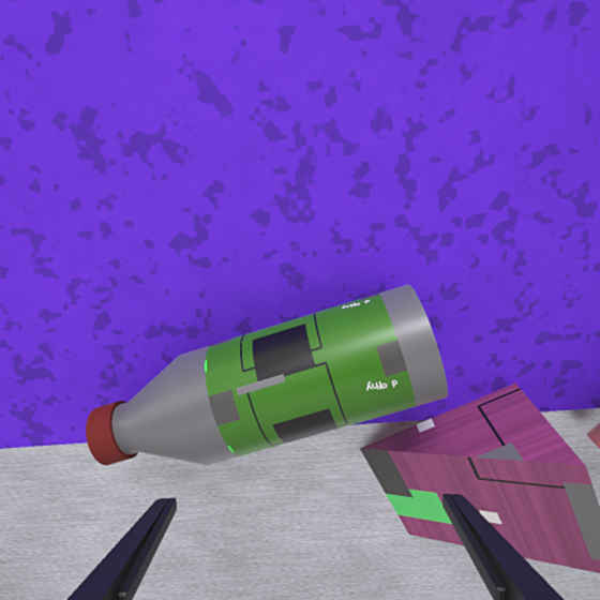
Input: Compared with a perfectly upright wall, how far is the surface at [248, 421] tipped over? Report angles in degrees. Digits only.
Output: 84
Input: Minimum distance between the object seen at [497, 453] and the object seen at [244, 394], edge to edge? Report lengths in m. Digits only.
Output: 0.040
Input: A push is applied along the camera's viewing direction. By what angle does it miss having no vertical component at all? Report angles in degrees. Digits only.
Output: 68
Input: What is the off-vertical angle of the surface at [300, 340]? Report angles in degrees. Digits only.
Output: 25
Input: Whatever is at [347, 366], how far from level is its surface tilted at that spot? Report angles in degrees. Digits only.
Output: 28
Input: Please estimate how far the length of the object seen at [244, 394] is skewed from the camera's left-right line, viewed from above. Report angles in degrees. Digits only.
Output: 18
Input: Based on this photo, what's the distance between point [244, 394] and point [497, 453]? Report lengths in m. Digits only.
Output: 0.133
